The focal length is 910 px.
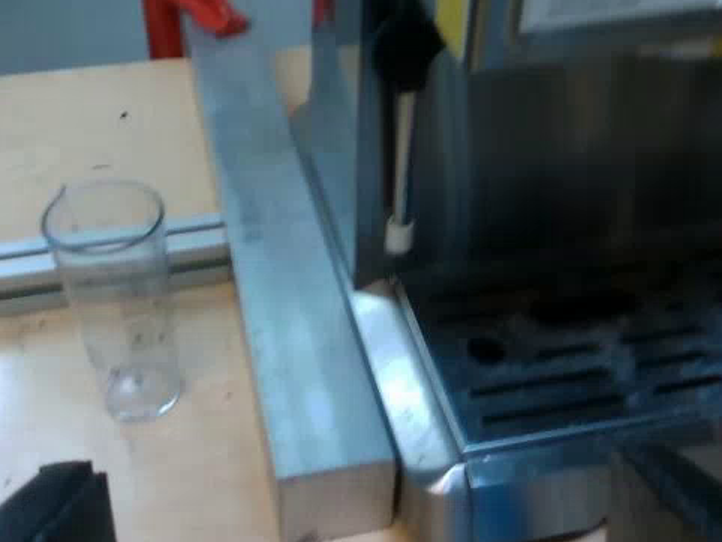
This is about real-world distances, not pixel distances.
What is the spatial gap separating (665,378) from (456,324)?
96 millimetres

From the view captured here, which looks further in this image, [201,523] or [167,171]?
[167,171]

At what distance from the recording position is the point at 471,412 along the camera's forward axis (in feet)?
1.282

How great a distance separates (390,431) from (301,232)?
143mm

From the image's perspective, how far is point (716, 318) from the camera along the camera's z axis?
440mm

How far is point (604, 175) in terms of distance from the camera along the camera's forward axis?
453 mm

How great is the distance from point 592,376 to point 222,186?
0.239 metres

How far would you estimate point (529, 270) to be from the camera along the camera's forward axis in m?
0.464

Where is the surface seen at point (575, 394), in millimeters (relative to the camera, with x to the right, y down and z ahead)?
(95, 55, 401)

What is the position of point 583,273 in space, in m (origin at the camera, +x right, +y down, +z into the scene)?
(0.112, 0.001, 0.463)

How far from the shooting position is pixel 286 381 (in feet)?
1.351

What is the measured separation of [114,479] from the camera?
0.431 metres

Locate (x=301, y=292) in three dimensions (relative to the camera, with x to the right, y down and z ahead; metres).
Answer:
(-0.030, 0.011, 0.457)

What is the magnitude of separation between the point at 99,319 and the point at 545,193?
221mm

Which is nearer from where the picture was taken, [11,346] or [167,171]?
[11,346]

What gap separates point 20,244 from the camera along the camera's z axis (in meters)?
0.520

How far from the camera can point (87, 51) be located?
3.579ft

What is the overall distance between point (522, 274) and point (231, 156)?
0.195 metres

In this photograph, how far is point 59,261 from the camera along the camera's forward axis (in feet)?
1.285

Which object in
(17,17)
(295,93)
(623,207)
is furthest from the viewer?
(17,17)

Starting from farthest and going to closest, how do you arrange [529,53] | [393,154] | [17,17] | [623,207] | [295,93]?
[17,17], [295,93], [623,207], [393,154], [529,53]

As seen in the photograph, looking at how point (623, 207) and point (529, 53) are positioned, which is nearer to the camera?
point (529, 53)

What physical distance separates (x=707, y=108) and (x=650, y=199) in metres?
0.052
